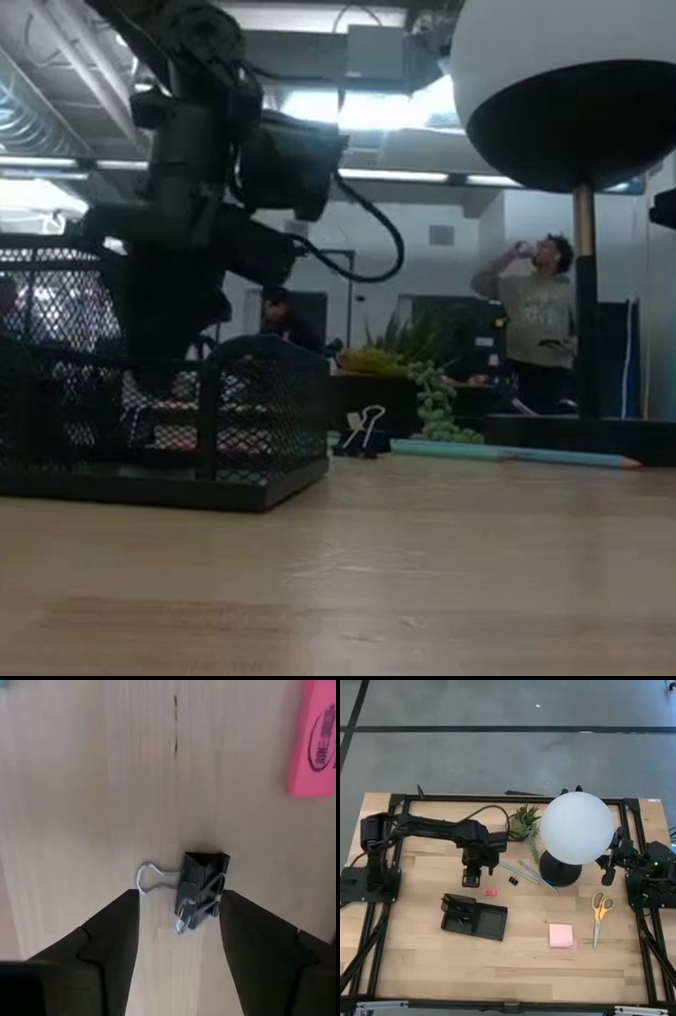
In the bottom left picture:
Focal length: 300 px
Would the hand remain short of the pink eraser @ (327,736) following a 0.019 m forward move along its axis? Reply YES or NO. YES.
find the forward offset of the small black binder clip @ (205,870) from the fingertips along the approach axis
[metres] 0.029 m.
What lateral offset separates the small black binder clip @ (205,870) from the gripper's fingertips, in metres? Right by 0.013 m.
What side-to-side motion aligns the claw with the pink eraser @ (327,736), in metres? Right by 0.061 m.
